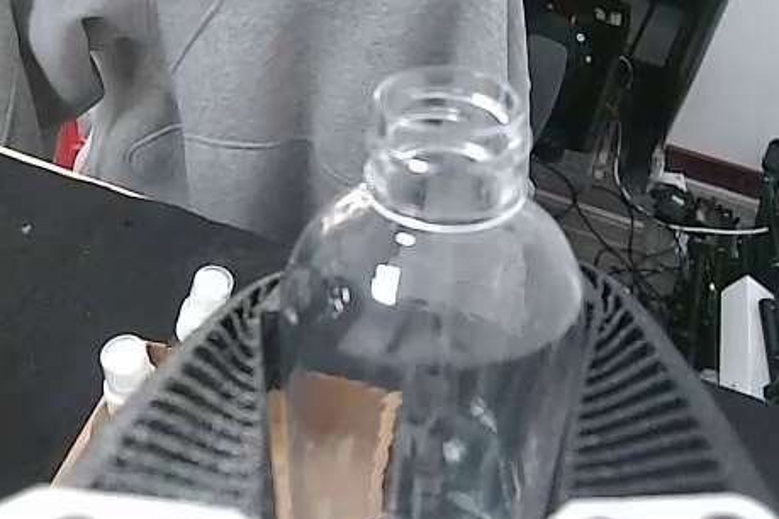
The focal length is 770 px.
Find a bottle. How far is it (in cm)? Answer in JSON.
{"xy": [212, 282], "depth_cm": 36.0}
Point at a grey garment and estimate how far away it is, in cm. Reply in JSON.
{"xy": [228, 19], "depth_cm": 70.4}
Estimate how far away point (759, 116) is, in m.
1.764
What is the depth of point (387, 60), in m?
0.682
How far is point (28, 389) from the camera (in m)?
0.456
